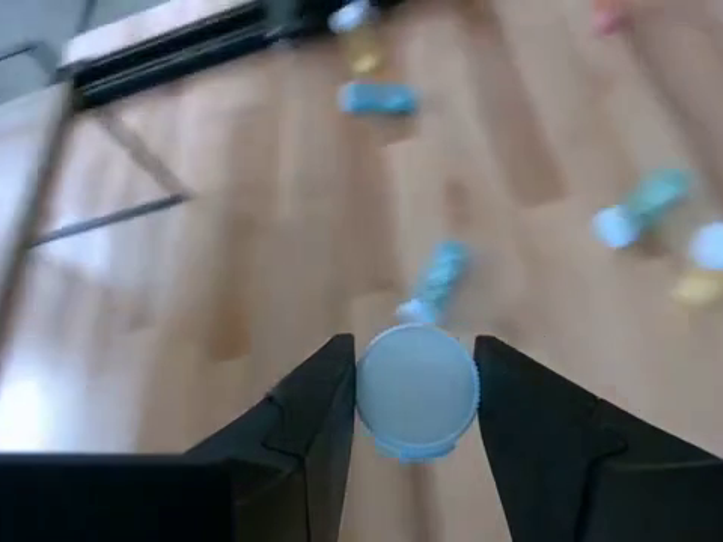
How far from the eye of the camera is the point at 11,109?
37.1 centimetres

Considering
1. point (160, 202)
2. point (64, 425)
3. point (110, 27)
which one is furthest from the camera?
point (110, 27)

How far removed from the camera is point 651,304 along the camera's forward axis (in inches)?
11.83

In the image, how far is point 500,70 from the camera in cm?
43.6

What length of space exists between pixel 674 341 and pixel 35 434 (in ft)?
1.569

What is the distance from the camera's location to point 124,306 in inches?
17.35

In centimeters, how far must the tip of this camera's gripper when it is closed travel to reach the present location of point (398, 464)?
22.0

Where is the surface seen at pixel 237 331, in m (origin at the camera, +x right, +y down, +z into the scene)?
(-0.098, 0.048, 0.389)

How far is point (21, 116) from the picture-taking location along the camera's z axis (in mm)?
359

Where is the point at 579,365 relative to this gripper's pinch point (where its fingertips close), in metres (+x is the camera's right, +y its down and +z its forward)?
(0.121, 0.038, 0.188)

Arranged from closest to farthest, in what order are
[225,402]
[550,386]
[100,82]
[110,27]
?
[550,386] < [225,402] < [100,82] < [110,27]

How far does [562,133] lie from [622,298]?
0.488 ft

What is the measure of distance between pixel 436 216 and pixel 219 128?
27.4 centimetres

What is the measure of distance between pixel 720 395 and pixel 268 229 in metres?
0.345

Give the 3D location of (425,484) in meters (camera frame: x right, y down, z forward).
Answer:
(0.039, 0.130, 0.294)

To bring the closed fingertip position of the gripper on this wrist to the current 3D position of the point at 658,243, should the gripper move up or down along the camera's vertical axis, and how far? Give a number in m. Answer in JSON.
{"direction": "up", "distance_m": 0.039}

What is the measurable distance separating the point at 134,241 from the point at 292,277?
185mm

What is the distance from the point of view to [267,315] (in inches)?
15.28

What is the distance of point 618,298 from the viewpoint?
309 millimetres

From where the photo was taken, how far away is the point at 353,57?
0.505m

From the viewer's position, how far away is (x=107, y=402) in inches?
15.54

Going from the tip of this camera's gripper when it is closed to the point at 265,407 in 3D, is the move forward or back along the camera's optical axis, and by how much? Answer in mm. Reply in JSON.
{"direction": "back", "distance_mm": 38}

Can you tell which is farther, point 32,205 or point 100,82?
point 100,82

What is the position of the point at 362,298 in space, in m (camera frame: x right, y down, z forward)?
(0.001, 0.021, 0.368)

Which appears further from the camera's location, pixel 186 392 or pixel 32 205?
pixel 186 392

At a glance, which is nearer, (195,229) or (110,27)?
(195,229)

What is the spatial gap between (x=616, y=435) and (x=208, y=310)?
38.1 cm
